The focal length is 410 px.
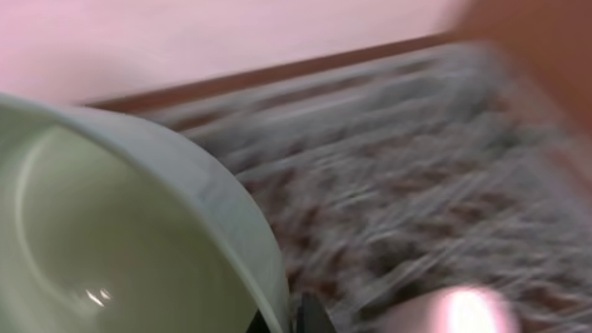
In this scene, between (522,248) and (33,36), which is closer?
(33,36)

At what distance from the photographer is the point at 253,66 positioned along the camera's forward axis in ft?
1.77

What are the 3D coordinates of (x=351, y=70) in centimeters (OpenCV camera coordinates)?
(6.1, -10.6, 45.7)

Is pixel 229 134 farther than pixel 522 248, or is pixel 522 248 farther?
pixel 522 248

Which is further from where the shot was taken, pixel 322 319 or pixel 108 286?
pixel 108 286

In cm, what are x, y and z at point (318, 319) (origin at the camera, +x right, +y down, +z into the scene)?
(0.5, 3.1, 8.1)

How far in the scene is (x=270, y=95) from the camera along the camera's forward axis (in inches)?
16.01

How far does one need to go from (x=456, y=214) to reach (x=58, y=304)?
1.355 ft

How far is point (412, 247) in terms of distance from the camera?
422 millimetres

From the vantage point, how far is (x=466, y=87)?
56.3cm

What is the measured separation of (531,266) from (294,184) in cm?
27.0

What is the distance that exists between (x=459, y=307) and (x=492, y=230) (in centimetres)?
16.2

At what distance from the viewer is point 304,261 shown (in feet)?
1.28

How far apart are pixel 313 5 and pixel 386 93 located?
14.1cm

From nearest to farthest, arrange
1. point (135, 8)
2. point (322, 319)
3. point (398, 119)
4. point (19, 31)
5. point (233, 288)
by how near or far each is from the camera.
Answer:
point (322, 319), point (233, 288), point (19, 31), point (135, 8), point (398, 119)

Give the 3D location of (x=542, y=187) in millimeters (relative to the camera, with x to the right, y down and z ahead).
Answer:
(300, 25, 501)

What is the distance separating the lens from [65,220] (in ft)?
0.45

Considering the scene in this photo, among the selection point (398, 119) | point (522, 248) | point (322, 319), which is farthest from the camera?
point (398, 119)

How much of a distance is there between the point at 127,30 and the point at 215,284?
0.36m

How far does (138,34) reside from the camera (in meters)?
0.42

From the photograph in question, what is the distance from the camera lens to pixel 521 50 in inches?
23.25

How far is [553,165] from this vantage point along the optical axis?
52.6 cm

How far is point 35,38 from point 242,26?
8.40 inches
